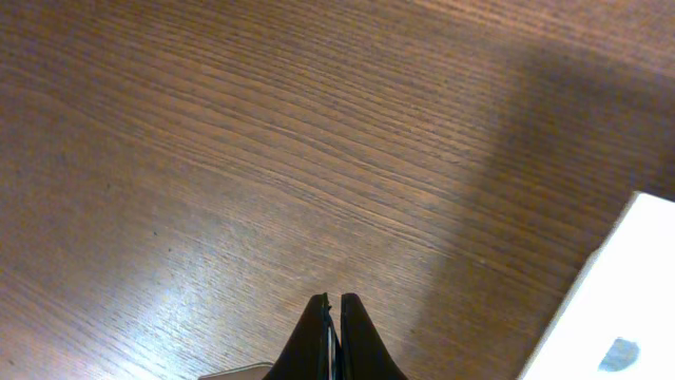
What's the distance to the spot at pixel (617, 198) from the camera position? (Unit: centimetres) Number only.
15.0

At what distance from the camera does the spot at pixel (383, 247) appear? (Unit: centimetres) Number only.
17.9

what is distance of the spot at pixel (388, 227) to the camera
(Unit: centimetres) Number only.
17.6

Say the depth of the spot at pixel (92, 94). (Unit: centimetres) Number only.
19.4

